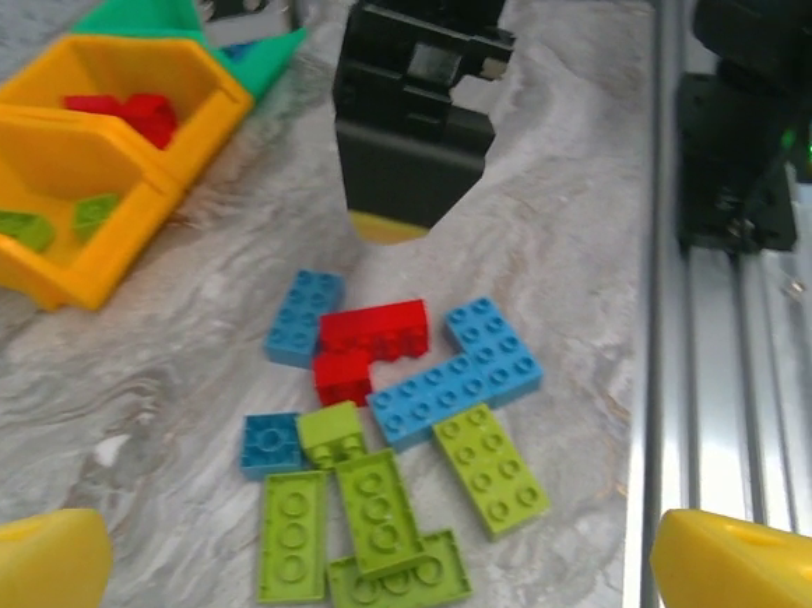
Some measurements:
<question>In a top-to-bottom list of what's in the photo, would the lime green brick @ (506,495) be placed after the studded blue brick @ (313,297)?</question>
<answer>yes</answer>
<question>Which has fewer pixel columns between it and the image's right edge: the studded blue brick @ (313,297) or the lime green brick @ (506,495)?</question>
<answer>the lime green brick</answer>
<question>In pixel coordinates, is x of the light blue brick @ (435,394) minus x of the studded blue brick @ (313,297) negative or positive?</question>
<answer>positive</answer>
